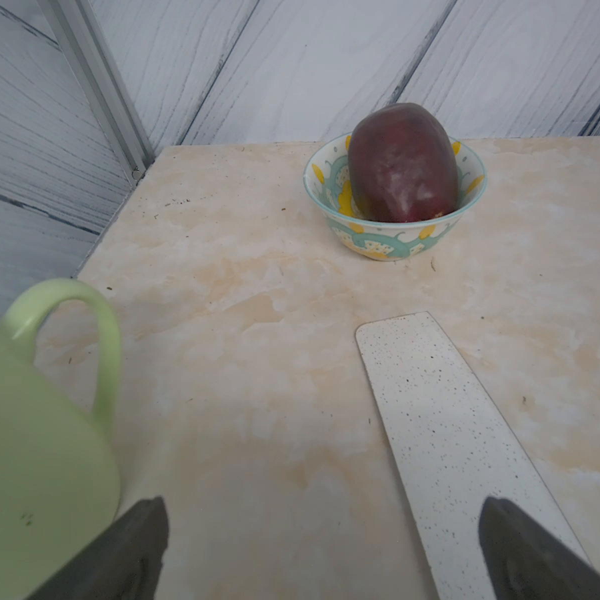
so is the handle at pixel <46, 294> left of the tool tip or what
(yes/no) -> Yes
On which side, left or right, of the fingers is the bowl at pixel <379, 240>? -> right
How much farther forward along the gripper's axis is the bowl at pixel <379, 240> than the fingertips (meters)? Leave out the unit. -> 0.147
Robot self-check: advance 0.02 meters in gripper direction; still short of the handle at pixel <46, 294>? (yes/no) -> Yes
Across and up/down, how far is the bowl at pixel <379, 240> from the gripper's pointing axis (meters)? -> right: 0.045 / up: 0.029
